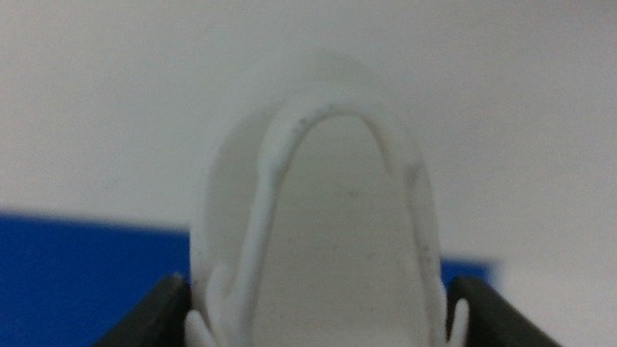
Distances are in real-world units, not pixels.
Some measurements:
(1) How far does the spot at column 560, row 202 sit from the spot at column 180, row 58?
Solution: Approx. 137 millimeters
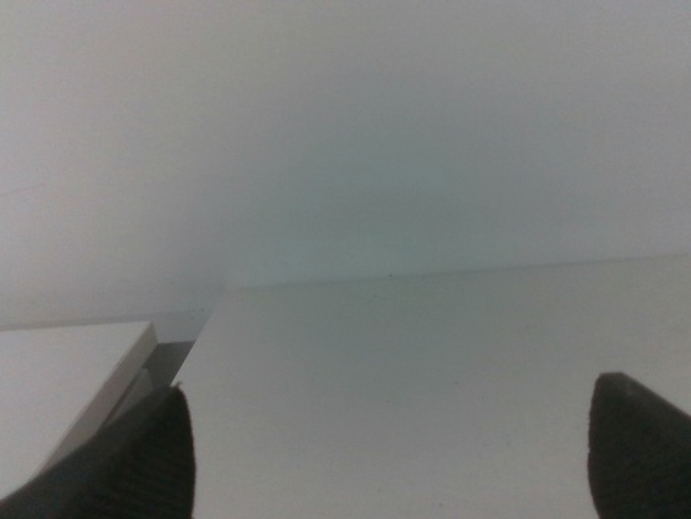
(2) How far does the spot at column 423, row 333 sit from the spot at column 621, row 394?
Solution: Approx. 445 millimeters
